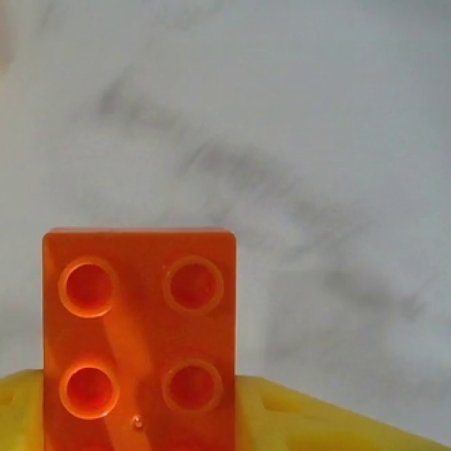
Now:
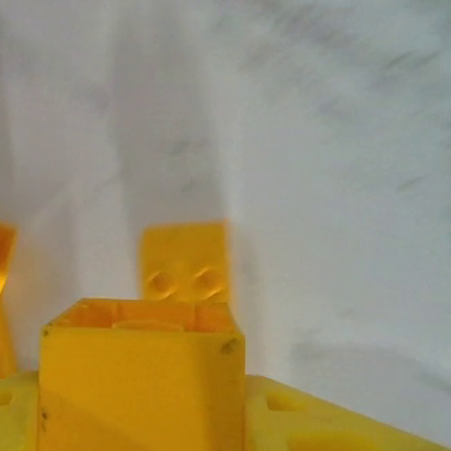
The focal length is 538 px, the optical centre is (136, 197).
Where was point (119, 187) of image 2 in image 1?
out of view
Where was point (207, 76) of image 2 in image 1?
out of view
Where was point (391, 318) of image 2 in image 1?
out of view
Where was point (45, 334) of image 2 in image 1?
moved
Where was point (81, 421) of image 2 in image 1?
moved
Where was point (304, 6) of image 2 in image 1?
out of view
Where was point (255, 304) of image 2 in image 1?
out of view
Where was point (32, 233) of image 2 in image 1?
out of view
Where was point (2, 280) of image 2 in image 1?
out of view
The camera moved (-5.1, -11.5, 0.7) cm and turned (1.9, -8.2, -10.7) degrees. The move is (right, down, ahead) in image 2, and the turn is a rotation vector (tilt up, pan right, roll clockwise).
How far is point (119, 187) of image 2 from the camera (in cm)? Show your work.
Same point in image 1: out of view, so can't triangulate
Estimated depth ≈ 21.7 cm
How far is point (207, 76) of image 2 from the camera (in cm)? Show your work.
Same point in image 1: out of view, so can't triangulate
Estimated depth ≈ 21.8 cm
